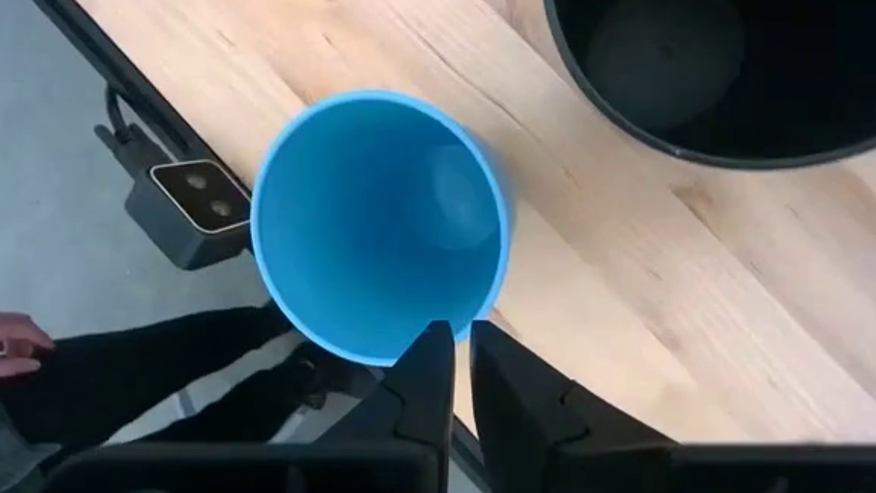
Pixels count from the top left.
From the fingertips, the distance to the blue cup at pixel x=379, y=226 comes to 101mm.
